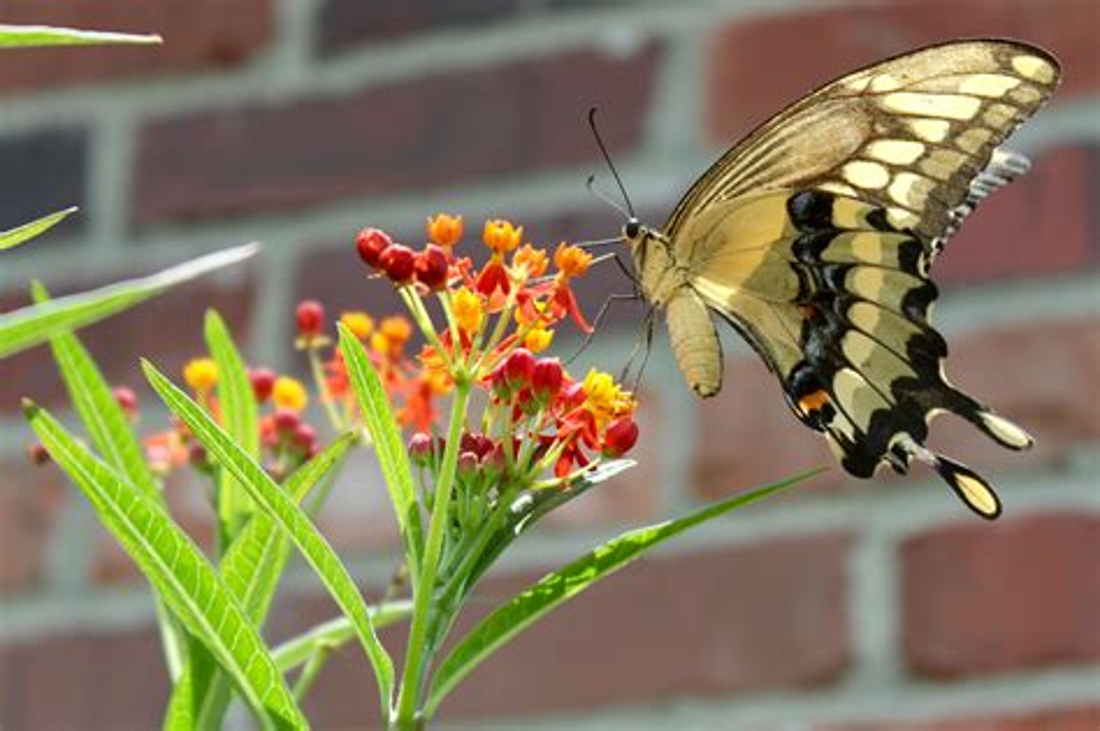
How long is the red brick near (391,135)?
Around 18.3 cm long.
